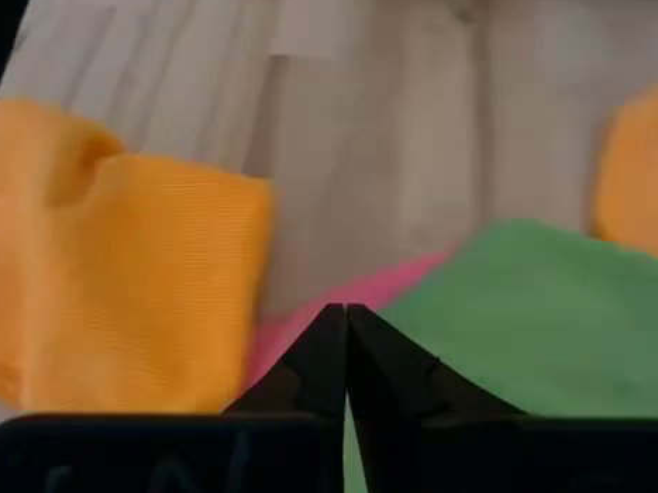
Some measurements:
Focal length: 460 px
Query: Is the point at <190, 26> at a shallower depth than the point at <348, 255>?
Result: nope
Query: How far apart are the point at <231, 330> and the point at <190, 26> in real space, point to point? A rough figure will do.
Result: Measured point to point, the point at <231, 330> and the point at <190, 26> are 220 millimeters apart.
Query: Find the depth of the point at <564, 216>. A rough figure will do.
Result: The point at <564, 216> has a depth from the camera of 267 millimeters.
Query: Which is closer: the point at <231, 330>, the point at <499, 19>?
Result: When the point at <231, 330> and the point at <499, 19> are compared by distance to the camera, the closer is the point at <231, 330>.
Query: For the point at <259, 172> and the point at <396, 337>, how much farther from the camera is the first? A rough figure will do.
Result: Relative to the point at <396, 337>, the point at <259, 172> is further back by 180 millimeters.
